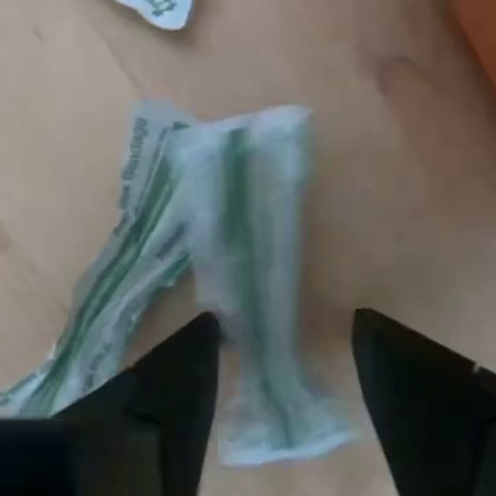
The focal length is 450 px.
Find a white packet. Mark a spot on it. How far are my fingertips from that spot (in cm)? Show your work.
Where the fingertips would meet: at (284, 325), depth ≈ 10.9 cm
White packet: at (241, 156), depth ≈ 9.9 cm
Forward = object depth - fingertip depth = 9.9 - 10.9 = -1.0 cm
Right of the fingertips ≈ -1.1 cm
Down from the fingertips ≈ -3.9 cm
Distance = √(forward² + right² + down²) = √((-1.0)² + (-1.1)² + (-3.9)²) = 4.2 cm
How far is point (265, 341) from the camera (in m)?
0.109
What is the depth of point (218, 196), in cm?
9.9
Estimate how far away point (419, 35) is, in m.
0.101
